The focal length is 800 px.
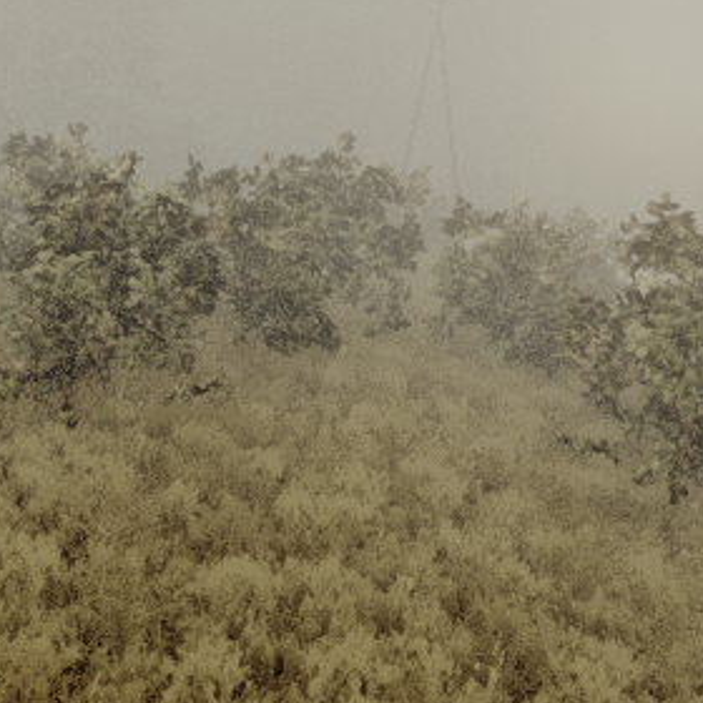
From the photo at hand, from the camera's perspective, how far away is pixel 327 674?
5.53m

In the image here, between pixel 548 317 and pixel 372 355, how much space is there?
3.36 metres

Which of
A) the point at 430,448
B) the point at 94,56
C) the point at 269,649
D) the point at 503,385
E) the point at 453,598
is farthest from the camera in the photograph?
the point at 94,56

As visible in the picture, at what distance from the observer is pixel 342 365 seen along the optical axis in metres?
12.3

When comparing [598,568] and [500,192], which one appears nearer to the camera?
[598,568]

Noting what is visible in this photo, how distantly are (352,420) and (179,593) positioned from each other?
178 inches

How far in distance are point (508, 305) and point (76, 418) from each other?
8.90m

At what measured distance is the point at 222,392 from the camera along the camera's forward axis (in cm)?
1118

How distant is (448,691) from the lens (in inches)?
234

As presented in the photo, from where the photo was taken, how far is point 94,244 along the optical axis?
9254mm

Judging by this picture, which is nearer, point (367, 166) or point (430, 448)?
point (430, 448)

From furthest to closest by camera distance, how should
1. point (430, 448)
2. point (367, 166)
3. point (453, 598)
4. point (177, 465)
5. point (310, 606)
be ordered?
point (367, 166), point (430, 448), point (177, 465), point (453, 598), point (310, 606)

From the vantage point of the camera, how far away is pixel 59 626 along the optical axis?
5670mm

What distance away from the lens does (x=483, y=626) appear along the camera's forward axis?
6534 millimetres

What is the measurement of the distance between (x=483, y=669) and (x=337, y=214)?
9.44 m

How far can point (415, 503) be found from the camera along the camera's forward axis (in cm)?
918

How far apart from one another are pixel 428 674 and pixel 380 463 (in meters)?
4.19

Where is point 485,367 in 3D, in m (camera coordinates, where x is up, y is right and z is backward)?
(-0.18, 2.39, -14.93)

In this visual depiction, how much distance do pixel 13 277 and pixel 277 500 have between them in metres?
4.27

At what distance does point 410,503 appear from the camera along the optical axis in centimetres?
919

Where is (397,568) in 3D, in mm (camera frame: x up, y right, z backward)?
(-1875, 393, -7767)

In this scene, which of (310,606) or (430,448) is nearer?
(310,606)
